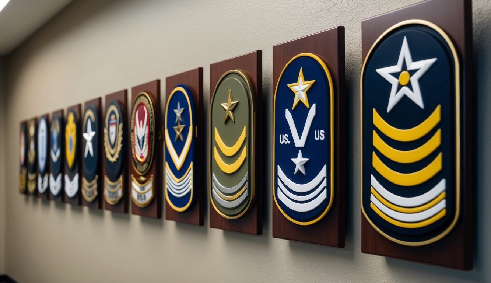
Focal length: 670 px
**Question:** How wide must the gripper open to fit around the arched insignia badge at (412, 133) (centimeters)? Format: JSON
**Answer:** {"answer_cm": 15.7}

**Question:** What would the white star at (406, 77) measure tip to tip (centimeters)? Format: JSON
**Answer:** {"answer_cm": 12.8}

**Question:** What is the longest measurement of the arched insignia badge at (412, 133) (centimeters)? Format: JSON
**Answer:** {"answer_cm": 36.6}

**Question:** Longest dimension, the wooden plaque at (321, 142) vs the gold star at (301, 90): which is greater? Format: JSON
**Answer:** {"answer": "wooden plaque"}

